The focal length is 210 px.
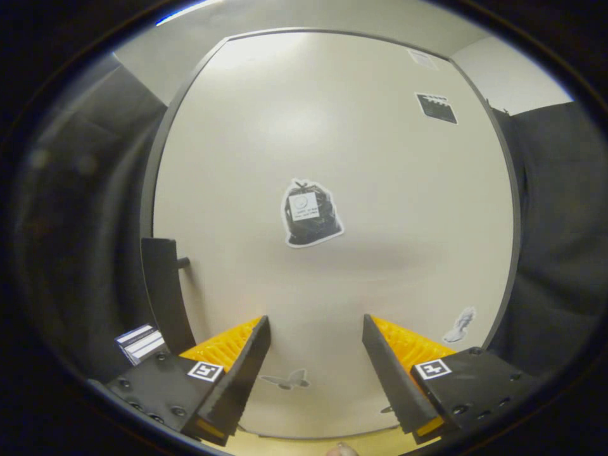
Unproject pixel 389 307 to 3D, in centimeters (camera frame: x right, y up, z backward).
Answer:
(6.5, -7.0, -14.0)

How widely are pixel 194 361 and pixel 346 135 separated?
0.637 ft

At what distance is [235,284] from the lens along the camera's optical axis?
0.146 meters

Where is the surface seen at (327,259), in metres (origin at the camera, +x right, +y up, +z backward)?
(0.016, -0.026, -0.144)

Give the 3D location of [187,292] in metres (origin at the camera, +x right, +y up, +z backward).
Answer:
(-0.100, -0.061, -0.148)

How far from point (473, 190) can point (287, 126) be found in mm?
176

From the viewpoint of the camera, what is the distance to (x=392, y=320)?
13.9 cm

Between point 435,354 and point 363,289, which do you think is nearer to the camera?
point 435,354

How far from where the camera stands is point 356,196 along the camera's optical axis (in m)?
0.145

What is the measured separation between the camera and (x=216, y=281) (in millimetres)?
147

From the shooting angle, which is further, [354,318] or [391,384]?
[354,318]

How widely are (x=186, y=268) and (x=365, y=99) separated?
0.746ft

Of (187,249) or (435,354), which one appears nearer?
(435,354)

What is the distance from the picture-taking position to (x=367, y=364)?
138mm

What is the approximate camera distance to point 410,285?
0.458ft

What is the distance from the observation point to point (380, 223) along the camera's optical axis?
0.143 metres

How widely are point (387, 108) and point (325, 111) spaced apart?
0.191ft

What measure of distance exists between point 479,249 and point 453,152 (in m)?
0.106

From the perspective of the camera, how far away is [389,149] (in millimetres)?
145

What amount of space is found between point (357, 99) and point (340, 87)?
0.078 feet

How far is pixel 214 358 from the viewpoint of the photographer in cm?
7.8
